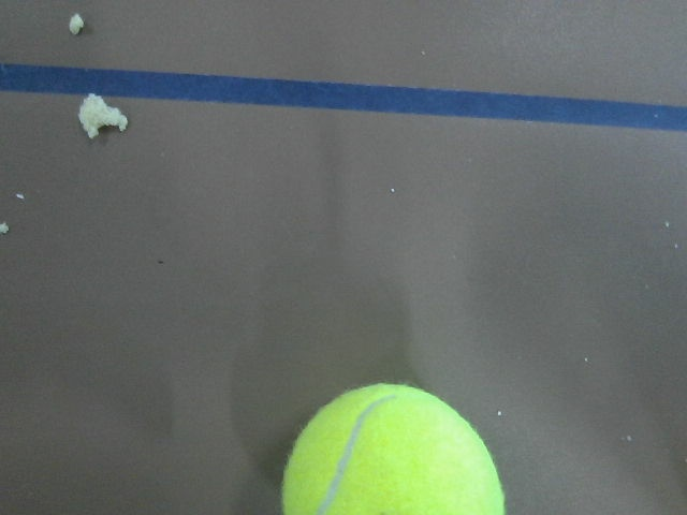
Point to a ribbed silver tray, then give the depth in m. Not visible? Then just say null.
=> null
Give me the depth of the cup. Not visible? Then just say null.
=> null
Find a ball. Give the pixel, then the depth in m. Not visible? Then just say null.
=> (393, 456), 0.134 m
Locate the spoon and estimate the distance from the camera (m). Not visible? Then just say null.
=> null
